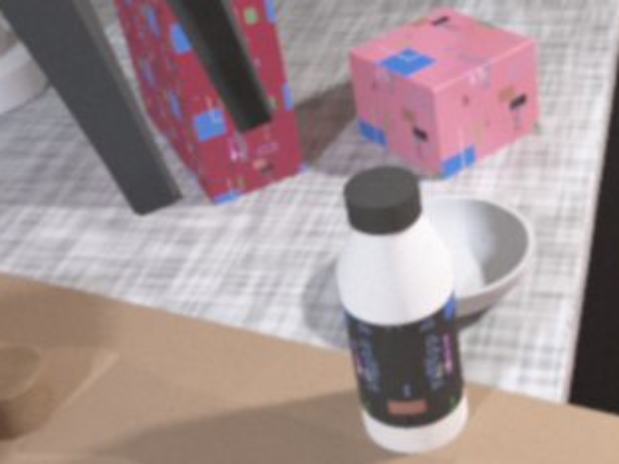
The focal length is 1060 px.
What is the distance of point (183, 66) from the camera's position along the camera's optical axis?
1.988 ft

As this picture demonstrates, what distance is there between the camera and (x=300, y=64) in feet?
2.638

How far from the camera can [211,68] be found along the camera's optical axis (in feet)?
1.320

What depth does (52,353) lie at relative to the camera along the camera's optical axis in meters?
0.563

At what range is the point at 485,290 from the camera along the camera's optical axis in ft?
1.655

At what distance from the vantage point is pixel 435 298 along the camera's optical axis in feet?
1.383

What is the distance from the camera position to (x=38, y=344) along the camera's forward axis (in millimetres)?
572

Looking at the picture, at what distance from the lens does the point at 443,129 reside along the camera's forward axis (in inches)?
24.51

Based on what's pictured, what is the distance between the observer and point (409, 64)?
2.090ft

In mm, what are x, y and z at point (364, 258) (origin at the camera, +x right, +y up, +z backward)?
(21, -10, -415)
